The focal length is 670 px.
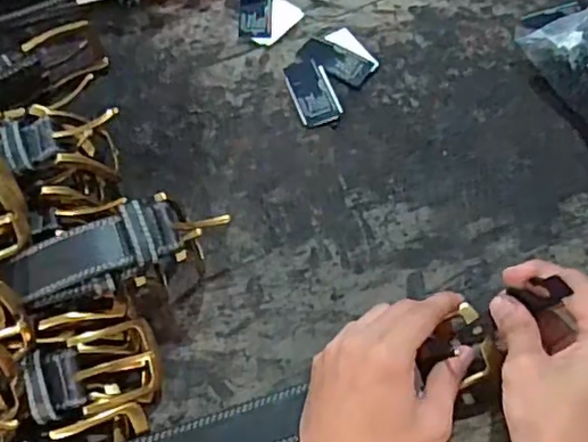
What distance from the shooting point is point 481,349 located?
41.1 centimetres

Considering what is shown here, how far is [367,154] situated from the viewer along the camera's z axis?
0.51 metres

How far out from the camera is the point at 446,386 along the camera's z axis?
15.23 inches

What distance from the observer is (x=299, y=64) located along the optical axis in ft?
1.79

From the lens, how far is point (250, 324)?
447 millimetres

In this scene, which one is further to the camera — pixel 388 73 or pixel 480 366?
pixel 388 73

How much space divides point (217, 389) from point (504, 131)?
292 millimetres

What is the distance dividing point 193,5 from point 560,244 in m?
0.36

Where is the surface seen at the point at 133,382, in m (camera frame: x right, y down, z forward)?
(-0.102, 0.102, 0.419)

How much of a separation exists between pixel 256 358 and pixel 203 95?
0.22m

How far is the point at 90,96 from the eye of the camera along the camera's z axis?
52.2 cm

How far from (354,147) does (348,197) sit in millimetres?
43

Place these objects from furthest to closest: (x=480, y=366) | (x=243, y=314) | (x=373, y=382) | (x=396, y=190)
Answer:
1. (x=396, y=190)
2. (x=243, y=314)
3. (x=480, y=366)
4. (x=373, y=382)

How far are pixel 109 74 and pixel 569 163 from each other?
1.193 ft

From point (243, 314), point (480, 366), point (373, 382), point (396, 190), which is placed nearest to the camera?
point (373, 382)

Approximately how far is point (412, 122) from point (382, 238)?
0.10 meters

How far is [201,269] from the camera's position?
45.8 centimetres

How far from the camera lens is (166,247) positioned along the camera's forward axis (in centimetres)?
40.5

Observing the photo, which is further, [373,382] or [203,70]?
[203,70]

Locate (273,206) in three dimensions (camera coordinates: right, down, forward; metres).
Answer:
(-0.015, -0.010, 0.488)

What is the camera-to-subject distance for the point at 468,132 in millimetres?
520

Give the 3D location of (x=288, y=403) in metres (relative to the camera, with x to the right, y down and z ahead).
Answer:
(-0.004, 0.114, 0.415)

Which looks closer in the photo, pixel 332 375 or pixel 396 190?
pixel 332 375
